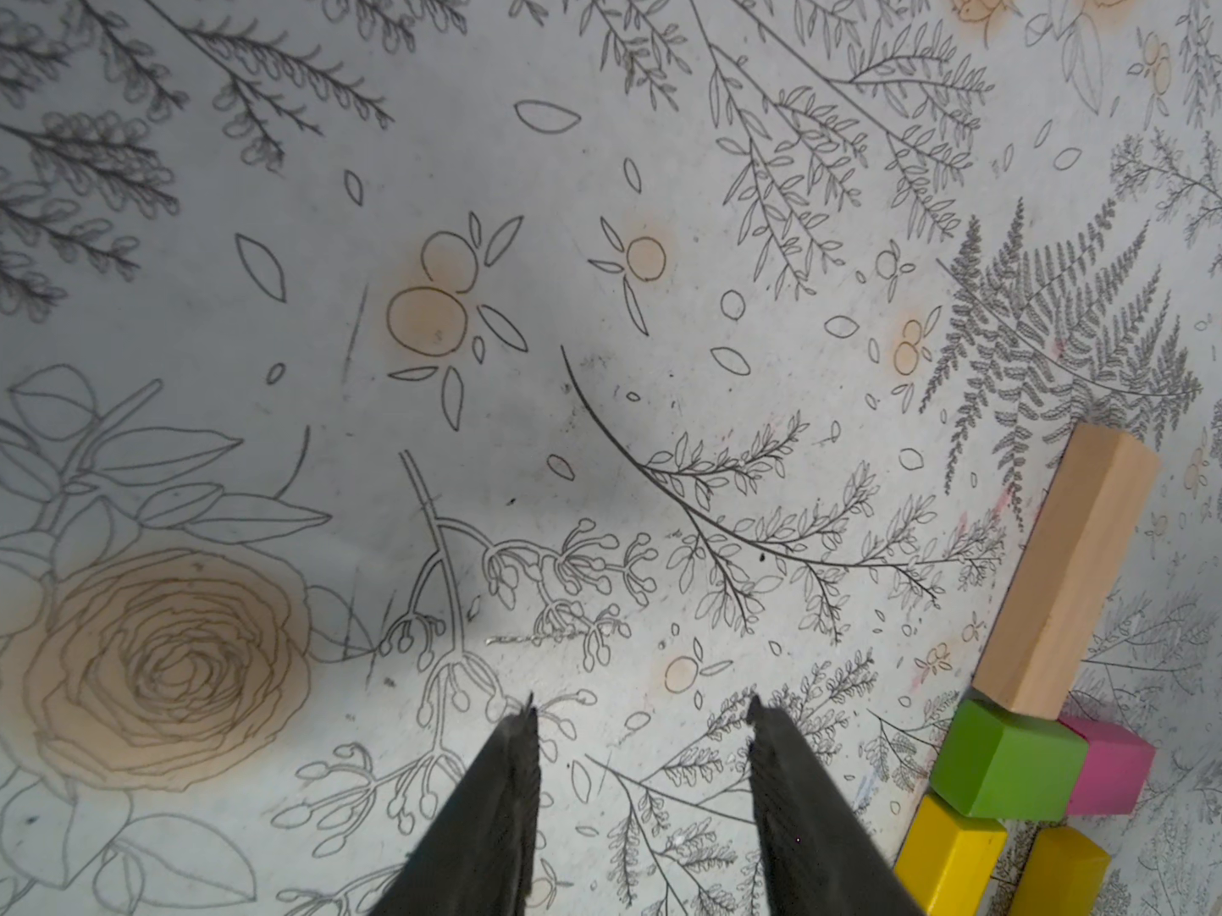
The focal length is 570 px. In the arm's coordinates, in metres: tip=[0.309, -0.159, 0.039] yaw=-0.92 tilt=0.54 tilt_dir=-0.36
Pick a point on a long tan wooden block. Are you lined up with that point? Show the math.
Long tan wooden block: at (1097, 498)
Going straight down, the gripper lands at: (574, 644)
Offset right in the image ≈ 0.163 m
Offset up in the image ≈ 0.009 m
Image right, in the arm's axes = (cos(yaw), sin(yaw)) = (cos(-0.92), sin(-0.92)) = (0.606, -0.796)
Image up, in the arm's axes = (-sin(yaw), cos(yaw)) = (0.796, 0.606)
Move = offset right × image right + offset up × image up = 0.163 × (0.606, -0.796) + 0.009 × (0.796, 0.606) = (0.106, -0.124) m
New position = tip + move = (0.309, -0.159) + (0.106, -0.124) = (0.415, -0.283) m
Length of the move = √(0.106² + (-0.124)²) = 0.163 m
Lined up (within 0.02 m)? 0.163 ≥ 0.02, so no
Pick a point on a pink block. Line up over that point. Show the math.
Pink block: at (1119, 758)
Going straight down, the gripper lands at: (574, 644)
Offset right in the image ≈ 0.214 m
Offset up in the image ≈ -0.098 m
Image right, in the arm's axes = (cos(yaw), sin(yaw)) = (cos(-0.92), sin(-0.92)) = (0.606, -0.796)
Image up, in the arm's axes = (-sin(yaw), cos(yaw)) = (0.796, 0.606)
Move = offset right × image right + offset up × image up = 0.214 × (0.606, -0.796) + (-0.098) × (0.796, 0.606) = (0.052, -0.230) m
New position = tip + move = (0.309, -0.159) + (0.052, -0.230) = (0.361, -0.389) m
Length of the move = √(0.052² + (-0.230)²) = 0.236 m
Lined up before moving (within 0.02 m)? 0.236 ≥ 0.02, so no
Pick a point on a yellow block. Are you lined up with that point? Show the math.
Yellow block: at (950, 850)
Going straight down, the gripper lands at: (574, 644)
Offset right in the image ≈ 0.120 m
Offset up in the image ≈ -0.095 m
Image right, in the arm's axes = (cos(yaw), sin(yaw)) = (cos(-0.92), sin(-0.92)) = (0.606, -0.796)
Image up, in the arm's axes = (-sin(yaw), cos(yaw)) = (0.796, 0.606)
Move = offset right × image right + offset up × image up = 0.120 × (0.606, -0.796) + (-0.095) × (0.796, 0.606) = (-0.003, -0.153) m
New position = tip + move = (0.309, -0.159) + (-0.003, -0.153) = (0.306, -0.312) m
Length of the move = √((-0.003)² + (-0.153)²) = 0.153 m
Lined up (within 0.02 m)? 0.153 ≥ 0.02, so no
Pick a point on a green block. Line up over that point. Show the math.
Green block: at (1007, 769)
Going straight down, the gripper lands at: (574, 644)
Offset right in the image ≈ 0.138 m
Offset up in the image ≈ -0.073 m
Image right, in the arm's axes = (cos(yaw), sin(yaw)) = (cos(-0.92), sin(-0.92)) = (0.606, -0.796)
Image up, in the arm's axes = (-sin(yaw), cos(yaw)) = (0.796, 0.606)
Move = offset right × image right + offset up × image up = 0.138 × (0.606, -0.796) + (-0.073) × (0.796, 0.606) = (0.026, -0.154) m
New position = tip + move = (0.309, -0.159) + (0.026, -0.154) = (0.335, -0.313) m
Length of the move = √(0.026² + (-0.154)²) = 0.156 m
Lined up before moving (within 0.02 m)? 0.156 ≥ 0.02, so no
